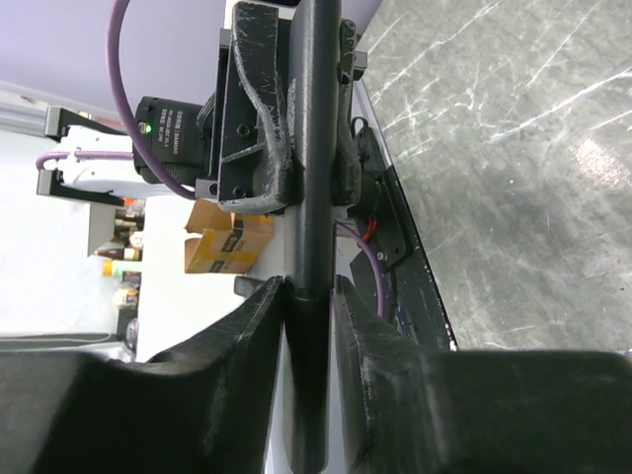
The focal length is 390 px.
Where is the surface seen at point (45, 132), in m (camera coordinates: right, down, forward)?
(-0.281, -0.103, 0.389)

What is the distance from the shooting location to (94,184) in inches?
15.49

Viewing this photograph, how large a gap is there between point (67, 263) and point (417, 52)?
8.323 feet

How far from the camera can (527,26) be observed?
32.9 cm

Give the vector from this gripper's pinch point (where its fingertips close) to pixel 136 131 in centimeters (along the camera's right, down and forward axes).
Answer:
(-10.9, -8.2, 8.8)

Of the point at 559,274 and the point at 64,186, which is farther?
the point at 64,186

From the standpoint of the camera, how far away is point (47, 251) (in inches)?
90.70

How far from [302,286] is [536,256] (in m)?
0.250

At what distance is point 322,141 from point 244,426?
0.079 metres

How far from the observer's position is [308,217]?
0.389 ft

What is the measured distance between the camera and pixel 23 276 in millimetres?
2231

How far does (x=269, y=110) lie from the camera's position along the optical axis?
0.467 feet

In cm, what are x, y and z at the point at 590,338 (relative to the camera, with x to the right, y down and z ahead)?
(18.2, 7.0, 26.2)

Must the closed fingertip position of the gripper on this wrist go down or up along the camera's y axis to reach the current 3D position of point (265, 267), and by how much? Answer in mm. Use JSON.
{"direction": "down", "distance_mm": 50}

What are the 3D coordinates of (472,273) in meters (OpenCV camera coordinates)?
(0.137, 0.035, 0.355)

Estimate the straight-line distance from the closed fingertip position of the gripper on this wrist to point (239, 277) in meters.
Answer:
0.787

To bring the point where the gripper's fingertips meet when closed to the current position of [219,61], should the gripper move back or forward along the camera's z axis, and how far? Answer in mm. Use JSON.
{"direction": "forward", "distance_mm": 51}

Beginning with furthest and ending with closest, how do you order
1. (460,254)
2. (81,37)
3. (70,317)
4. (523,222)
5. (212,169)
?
1. (70,317)
2. (81,37)
3. (460,254)
4. (523,222)
5. (212,169)

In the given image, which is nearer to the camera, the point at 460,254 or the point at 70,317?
the point at 460,254

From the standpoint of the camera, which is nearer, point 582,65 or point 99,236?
point 582,65

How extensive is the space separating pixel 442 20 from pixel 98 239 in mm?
791

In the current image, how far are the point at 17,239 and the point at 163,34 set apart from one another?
7.569ft

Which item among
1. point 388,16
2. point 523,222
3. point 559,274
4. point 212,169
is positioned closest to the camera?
point 212,169

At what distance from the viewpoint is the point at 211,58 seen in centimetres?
61.7

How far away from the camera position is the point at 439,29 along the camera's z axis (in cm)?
42.6

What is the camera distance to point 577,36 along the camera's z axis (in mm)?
291

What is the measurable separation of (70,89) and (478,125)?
64.8cm
